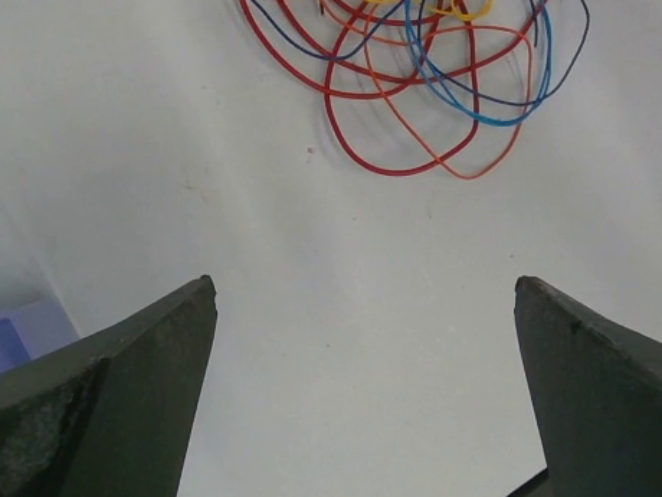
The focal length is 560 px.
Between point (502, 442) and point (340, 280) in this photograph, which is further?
point (502, 442)

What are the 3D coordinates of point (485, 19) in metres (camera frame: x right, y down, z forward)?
(0.100, -0.147, 0.350)

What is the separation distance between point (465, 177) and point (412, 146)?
0.038m

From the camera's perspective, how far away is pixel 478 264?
1.146 feet

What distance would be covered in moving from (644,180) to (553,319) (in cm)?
32.2

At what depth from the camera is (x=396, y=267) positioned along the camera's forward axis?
33.5cm

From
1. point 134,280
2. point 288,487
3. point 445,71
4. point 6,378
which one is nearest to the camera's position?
point 6,378

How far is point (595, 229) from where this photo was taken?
0.371m

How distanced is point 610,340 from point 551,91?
0.301 meters

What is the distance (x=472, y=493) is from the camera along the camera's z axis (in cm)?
34.9

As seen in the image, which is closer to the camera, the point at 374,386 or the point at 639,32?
the point at 374,386

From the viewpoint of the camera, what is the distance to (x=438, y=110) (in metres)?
0.342

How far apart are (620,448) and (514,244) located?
28.0 cm

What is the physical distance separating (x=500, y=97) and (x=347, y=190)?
121 mm

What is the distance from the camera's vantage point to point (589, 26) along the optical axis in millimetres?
370

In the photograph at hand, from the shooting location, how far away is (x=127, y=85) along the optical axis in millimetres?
298

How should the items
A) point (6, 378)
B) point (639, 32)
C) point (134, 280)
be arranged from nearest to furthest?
point (6, 378) < point (134, 280) < point (639, 32)

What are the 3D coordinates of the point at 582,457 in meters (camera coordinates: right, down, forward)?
(0.048, 0.039, 0.104)

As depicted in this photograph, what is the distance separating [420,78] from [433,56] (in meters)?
0.017

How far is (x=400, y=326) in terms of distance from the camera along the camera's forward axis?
0.336 m

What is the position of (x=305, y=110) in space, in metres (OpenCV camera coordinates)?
(-0.014, -0.079, 0.321)

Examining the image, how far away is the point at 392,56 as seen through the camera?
0.333 m

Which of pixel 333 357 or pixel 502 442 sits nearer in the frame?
pixel 333 357
